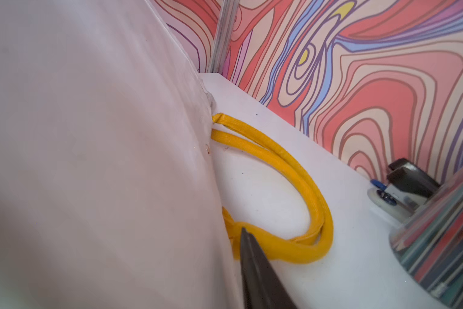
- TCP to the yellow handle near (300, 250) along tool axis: 0.057 m
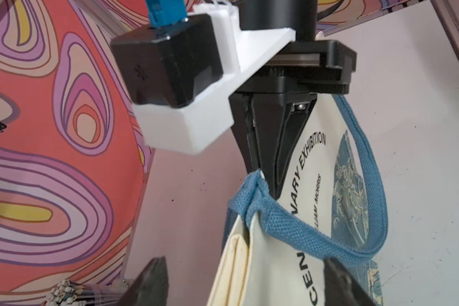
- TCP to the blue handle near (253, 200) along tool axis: 0.055 m
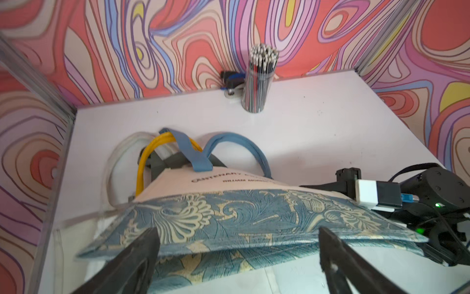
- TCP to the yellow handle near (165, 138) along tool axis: 0.337 m
